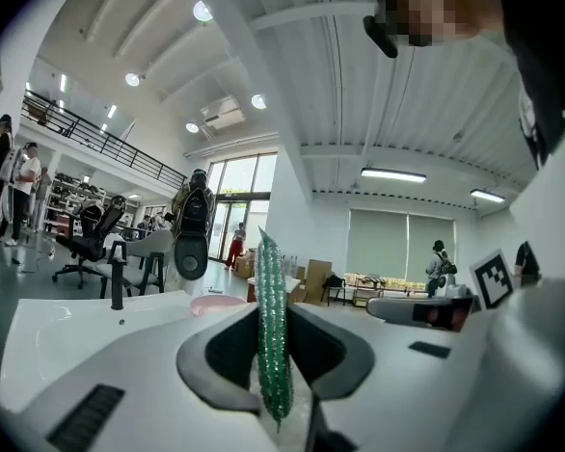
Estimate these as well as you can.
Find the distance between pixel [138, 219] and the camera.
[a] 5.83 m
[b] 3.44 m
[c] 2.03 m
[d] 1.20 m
[a] 5.83 m
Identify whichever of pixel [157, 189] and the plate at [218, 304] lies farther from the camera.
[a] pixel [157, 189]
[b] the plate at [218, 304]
[a] pixel [157, 189]
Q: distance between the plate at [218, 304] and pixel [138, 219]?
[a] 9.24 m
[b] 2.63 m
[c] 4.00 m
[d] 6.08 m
[a] 9.24 m
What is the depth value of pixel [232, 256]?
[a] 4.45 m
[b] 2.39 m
[a] 4.45 m
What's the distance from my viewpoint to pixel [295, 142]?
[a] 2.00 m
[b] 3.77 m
[a] 2.00 m
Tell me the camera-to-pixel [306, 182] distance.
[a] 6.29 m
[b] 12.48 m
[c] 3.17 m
[c] 3.17 m
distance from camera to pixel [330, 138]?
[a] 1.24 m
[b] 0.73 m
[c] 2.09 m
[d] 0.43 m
[c] 2.09 m
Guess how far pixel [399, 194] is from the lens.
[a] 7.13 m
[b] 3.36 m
[b] 3.36 m
